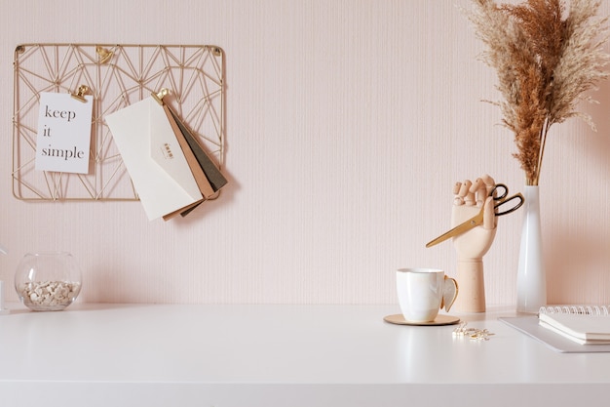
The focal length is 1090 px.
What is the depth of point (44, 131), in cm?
208.5
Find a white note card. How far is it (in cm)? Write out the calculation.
Position in the image: (63, 133)
Opposite edges: (62, 172), (64, 94)
Size in pixels = √((64 − 62)² + (172 − 94)²) = 78 px
True size ≈ 14.9 cm
Depth = focal length × true size ÷ size in pixels = 1090 × 14.9 ÷ 78 = 208.2 cm
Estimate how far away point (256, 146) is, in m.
2.08
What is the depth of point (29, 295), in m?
1.94
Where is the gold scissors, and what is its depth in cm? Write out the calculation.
Position in the image: (479, 216)
Opposite edges: (426, 246), (519, 192)
Size in pixels = √((519 − 426)² + (246 − 192)²) = 108 px
True size ≈ 19.2 cm
Depth = focal length × true size ÷ size in pixels = 1090 × 19.2 ÷ 108 = 193.8 cm
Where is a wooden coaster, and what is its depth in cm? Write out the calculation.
Position in the image: (431, 323)
Opposite edges: (383, 319), (459, 321)
Size in pixels = √((459 − 383)² + (321 − 319)²) = 76 px
True size ≈ 12.8 cm
Depth = focal length × true size ÷ size in pixels = 1090 × 12.8 ÷ 76 = 183.6 cm
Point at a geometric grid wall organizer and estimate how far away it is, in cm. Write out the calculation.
Position in the image: (110, 97)
Opposite edges: (13, 138), (223, 71)
Size in pixels = √((223 − 13)² + (138 − 71)²) = 220 px
True size ≈ 42.3 cm
Depth = focal length × true size ÷ size in pixels = 1090 × 42.3 ÷ 220 = 209.6 cm
